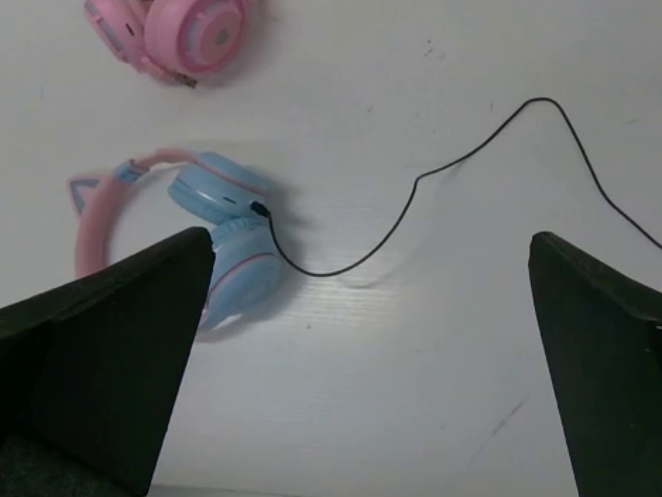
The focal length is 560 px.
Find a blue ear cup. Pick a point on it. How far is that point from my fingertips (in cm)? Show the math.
Where the fingertips would meet: pixel (367, 242), depth ≈ 14.9 cm
Blue ear cup: pixel (205, 195), depth ≈ 46.4 cm
Ahead = object depth − fingertip depth = 46.4 − 14.9 = 31.5 cm
Right of the fingertips ≈ -14.9 cm
Down from the fingertips ≈ 0.1 cm
Distance = √(ahead² + right² + down²) = √(31.5² + (-14.9)² + 0.1²) = 34.8 cm
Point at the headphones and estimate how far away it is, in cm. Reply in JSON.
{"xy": [181, 33], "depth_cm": 50.0}
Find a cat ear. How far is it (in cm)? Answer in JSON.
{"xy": [83, 185], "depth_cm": 57.0}
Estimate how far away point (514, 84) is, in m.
0.525
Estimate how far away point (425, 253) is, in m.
0.495
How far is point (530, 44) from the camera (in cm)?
53.3
